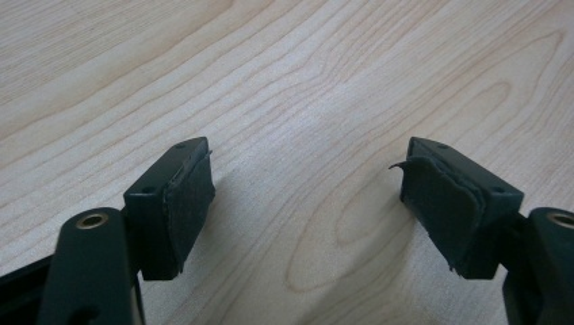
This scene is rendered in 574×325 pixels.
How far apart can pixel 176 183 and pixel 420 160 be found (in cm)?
6.6

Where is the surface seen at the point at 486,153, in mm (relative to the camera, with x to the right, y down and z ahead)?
(76, -3, 111)

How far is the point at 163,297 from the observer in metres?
0.09

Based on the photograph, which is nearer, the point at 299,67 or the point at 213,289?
the point at 213,289

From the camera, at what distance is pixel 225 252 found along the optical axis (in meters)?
0.10

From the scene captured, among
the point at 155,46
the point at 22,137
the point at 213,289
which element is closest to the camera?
the point at 213,289

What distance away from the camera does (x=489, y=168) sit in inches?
4.26

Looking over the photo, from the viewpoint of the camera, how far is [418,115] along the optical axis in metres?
0.12

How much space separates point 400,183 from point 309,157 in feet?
0.11

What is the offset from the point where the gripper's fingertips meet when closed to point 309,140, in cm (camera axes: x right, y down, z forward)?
(-0.1, -1.1, 0.3)

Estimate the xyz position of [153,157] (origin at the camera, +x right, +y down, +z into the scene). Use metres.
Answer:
(-0.051, -0.002, 0.112)

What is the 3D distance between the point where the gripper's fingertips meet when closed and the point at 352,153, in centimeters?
1.6

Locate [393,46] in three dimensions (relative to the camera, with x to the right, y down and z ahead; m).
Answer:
(0.050, -0.054, 0.137)

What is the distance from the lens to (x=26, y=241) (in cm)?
9.8

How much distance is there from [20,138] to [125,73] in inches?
1.86

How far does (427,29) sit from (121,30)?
14.9cm

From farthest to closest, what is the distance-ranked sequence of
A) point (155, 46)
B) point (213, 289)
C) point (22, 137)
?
1. point (155, 46)
2. point (22, 137)
3. point (213, 289)

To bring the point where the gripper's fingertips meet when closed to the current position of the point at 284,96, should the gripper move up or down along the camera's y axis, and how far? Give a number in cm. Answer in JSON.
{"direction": "up", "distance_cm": 3.0}

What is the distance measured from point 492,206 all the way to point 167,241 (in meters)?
0.07

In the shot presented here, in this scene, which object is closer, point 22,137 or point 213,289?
point 213,289

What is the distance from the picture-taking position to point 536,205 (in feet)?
0.33

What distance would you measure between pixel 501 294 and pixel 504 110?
7.3 cm

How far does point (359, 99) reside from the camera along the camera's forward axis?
0.12 metres

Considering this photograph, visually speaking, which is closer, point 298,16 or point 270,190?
point 270,190

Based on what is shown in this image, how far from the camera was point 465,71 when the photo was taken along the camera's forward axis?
0.13 metres

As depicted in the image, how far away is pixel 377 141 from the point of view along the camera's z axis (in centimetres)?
11.4

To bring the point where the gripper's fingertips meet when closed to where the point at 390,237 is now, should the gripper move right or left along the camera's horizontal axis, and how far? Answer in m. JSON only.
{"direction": "right", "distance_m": 0.024}
